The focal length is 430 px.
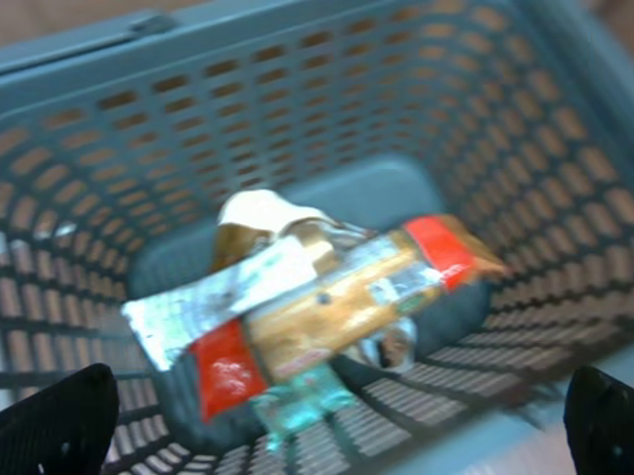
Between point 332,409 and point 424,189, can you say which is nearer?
point 332,409

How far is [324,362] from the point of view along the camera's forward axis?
1.296 feet

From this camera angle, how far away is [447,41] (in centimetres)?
36.0

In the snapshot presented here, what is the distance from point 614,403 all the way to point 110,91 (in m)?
0.317

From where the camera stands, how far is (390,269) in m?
0.406

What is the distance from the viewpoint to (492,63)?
34.9 cm

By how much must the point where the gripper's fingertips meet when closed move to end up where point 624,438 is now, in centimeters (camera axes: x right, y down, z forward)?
(5.0, 0.1, -2.4)

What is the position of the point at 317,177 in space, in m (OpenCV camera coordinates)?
(0.001, -0.070, 0.500)

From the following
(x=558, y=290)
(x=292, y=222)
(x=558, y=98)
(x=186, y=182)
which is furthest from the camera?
(x=292, y=222)

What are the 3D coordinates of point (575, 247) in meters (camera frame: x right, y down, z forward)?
(0.204, 0.008, 0.328)

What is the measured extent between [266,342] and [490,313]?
0.237 m

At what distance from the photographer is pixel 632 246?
0.276 meters

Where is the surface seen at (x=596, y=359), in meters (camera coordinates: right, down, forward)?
(0.141, 0.062, 0.209)

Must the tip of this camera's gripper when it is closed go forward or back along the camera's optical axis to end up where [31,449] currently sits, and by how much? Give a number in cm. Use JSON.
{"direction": "back", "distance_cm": 2.5}

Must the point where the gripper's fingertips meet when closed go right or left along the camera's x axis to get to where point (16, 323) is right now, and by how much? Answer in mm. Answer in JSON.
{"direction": "left", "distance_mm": 196}

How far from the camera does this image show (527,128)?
34.4 cm

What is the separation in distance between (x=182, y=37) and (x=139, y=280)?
0.273 meters

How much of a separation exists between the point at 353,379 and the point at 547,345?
208 mm

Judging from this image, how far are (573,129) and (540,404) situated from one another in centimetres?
20.6

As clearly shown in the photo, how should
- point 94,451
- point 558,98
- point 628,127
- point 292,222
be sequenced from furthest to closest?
point 292,222 > point 558,98 > point 628,127 > point 94,451

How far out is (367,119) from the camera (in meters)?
0.441

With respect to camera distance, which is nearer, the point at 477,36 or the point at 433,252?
the point at 477,36

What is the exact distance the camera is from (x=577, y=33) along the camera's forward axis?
28.2cm

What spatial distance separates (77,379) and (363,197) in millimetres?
437

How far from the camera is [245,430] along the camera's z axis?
1.352ft

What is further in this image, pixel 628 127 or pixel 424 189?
pixel 424 189

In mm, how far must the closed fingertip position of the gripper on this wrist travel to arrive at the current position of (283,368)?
306
